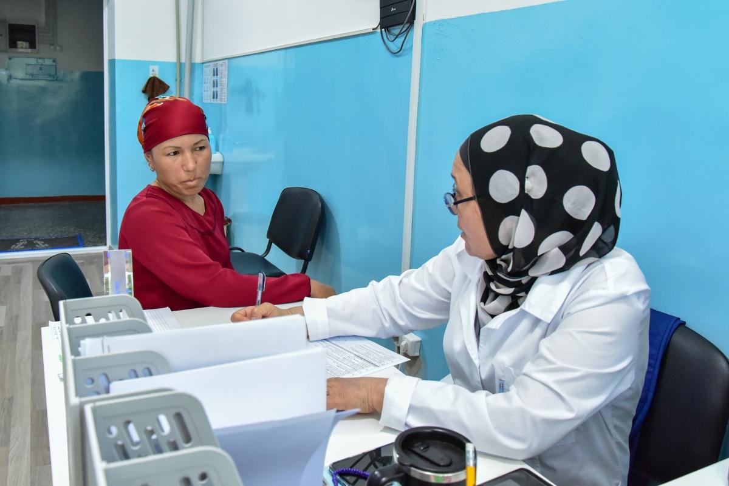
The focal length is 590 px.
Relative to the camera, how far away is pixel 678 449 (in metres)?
1.20

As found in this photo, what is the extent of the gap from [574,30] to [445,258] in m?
0.67

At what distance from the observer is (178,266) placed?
169 cm

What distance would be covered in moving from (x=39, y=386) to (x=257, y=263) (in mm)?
1135

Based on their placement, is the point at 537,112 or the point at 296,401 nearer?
the point at 296,401

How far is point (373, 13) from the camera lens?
7.61 feet

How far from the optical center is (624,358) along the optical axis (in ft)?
3.47

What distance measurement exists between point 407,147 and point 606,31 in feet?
2.92

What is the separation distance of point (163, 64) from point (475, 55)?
10.6 feet

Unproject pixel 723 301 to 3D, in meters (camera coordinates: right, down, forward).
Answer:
(0.75, 0.12, 1.23)

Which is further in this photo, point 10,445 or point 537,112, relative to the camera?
point 10,445

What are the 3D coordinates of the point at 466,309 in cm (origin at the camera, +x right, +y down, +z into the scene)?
(23, 15, 133)

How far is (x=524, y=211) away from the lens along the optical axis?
44.2 inches

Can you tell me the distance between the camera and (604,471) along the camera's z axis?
121 cm

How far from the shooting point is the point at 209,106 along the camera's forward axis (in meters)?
4.33

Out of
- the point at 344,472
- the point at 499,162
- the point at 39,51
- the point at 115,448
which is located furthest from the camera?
the point at 39,51

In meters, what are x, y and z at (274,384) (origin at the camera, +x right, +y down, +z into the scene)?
(-0.11, 0.17, 0.71)

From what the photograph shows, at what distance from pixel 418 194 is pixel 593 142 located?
108 cm

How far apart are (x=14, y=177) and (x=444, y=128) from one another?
20.5 feet

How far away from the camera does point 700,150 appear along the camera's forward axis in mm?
1259

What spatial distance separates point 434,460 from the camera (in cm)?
71

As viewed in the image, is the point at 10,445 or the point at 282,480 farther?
the point at 10,445

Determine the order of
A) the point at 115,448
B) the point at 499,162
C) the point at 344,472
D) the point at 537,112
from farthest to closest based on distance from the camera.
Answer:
the point at 537,112
the point at 499,162
the point at 344,472
the point at 115,448
